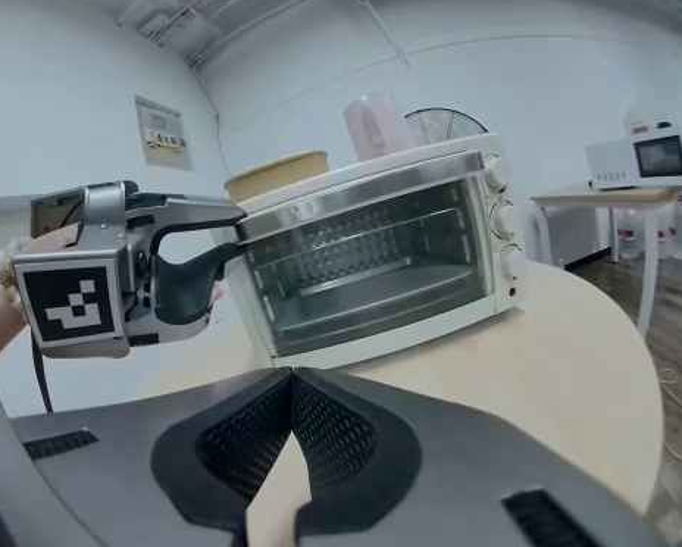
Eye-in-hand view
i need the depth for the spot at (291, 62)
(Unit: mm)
About 1403 mm

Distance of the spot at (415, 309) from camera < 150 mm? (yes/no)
No

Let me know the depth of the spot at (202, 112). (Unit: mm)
About 1413 mm

